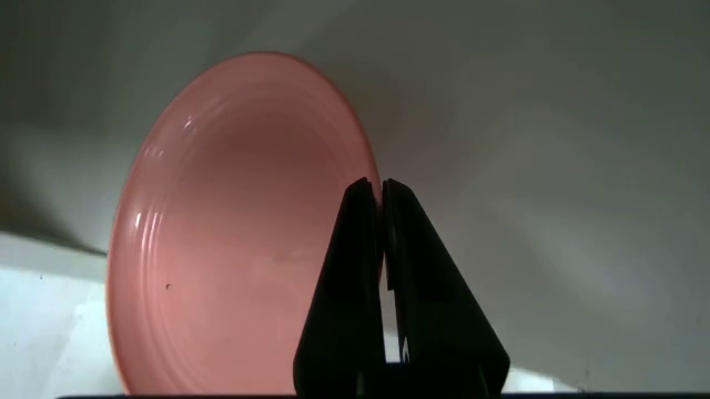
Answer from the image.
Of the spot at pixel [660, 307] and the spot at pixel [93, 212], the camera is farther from the spot at pixel [93, 212].
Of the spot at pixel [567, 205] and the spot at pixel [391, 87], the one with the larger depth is the spot at pixel [391, 87].
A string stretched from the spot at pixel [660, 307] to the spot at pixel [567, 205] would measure 52 mm.
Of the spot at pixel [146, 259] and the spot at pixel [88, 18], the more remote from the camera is the spot at pixel [88, 18].
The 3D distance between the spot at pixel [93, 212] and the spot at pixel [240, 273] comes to 135 mm.
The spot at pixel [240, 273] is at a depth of 174 mm.
